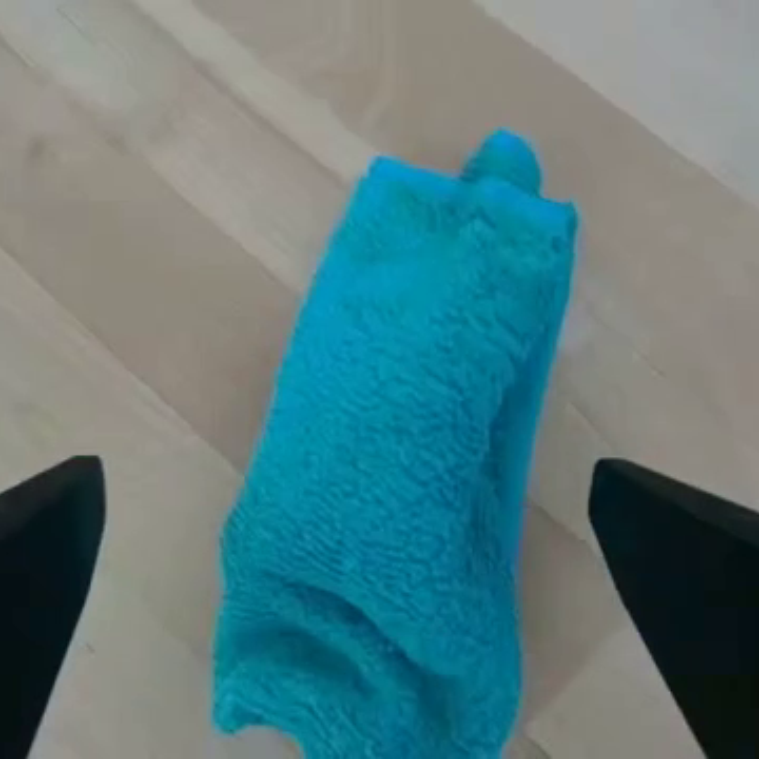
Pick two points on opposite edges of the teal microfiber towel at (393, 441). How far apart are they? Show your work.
Real size ≈ 6.4 cm
Opposite edges: (265, 426), (532, 459)
Size in pixels = √((532 - 265)² + (459 - 426)²) = 269 px
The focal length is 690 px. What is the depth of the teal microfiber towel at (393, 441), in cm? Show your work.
Distance from the camera = focal length · real size / size in pixels = 690 · 6.4 / 269 = 16.4 cm
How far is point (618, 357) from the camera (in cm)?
18.0
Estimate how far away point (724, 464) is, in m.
0.174
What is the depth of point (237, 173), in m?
0.201
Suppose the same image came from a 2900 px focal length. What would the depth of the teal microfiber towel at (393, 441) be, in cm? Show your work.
Distance from the camera = focal length · real size / size in pixels = 2900 · 6.4 / 269 = 69.0 cm
